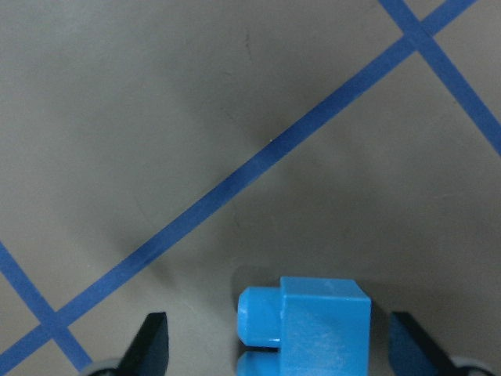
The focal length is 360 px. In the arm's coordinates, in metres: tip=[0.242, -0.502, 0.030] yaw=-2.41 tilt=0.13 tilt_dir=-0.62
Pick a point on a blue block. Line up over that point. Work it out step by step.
Blue block: at (314, 319)
Where the gripper would land: (280, 319)
Gap right in the image: about 0.014 m
Gap up in the image: about 0.001 m
Image right, in the arm's axes = (cos(yaw), sin(yaw)) = (cos(-2.41), sin(-2.41)) = (-0.744, -0.668)
Image up, in the arm's axes = (-sin(yaw), cos(yaw)) = (0.668, -0.744)
Move = gap right * image right + gap up * image up = 0.014 * (-0.744, -0.668) + 0.001 * (0.668, -0.744) = (-0.010, -0.010) m
Goal = tip + move = (0.242, -0.502) + (-0.010, -0.010) = (0.232, -0.512) m
Distance to move = sqrt((-0.010)^2 + (-0.010)^2) = 0.014 m
Lined up before moving (within 0.02 m)? 0.014 < 0.02, so yes
